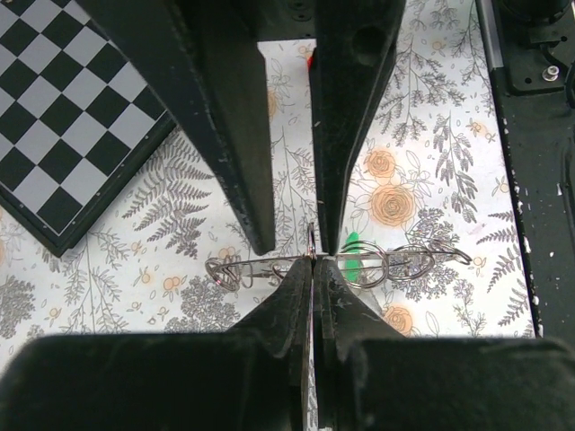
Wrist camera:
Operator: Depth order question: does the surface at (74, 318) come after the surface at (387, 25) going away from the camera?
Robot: yes
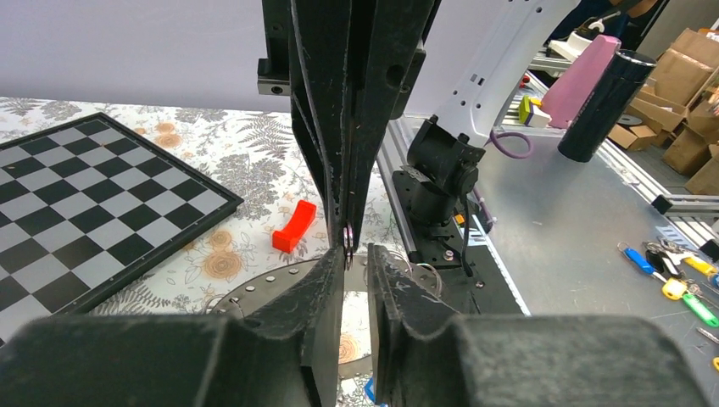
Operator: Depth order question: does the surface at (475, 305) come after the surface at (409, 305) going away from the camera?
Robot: yes
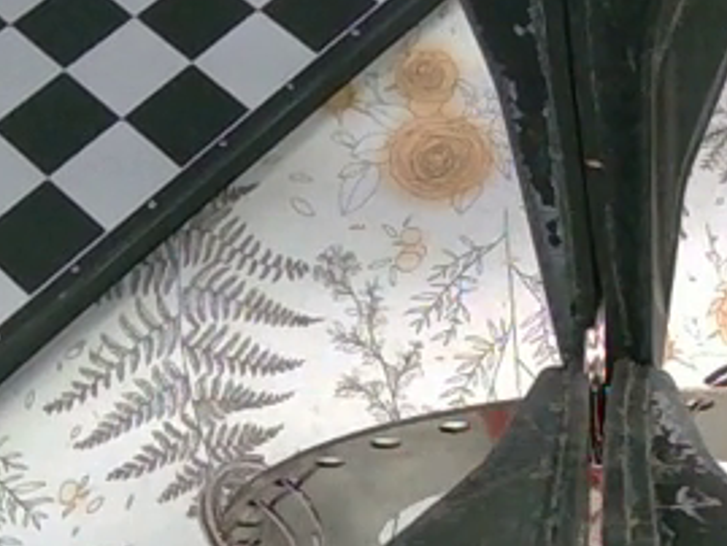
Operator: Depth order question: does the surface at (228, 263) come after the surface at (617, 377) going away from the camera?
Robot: yes
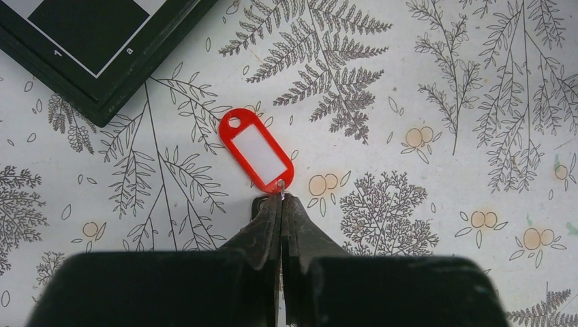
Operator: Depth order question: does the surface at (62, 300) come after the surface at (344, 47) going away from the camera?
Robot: no
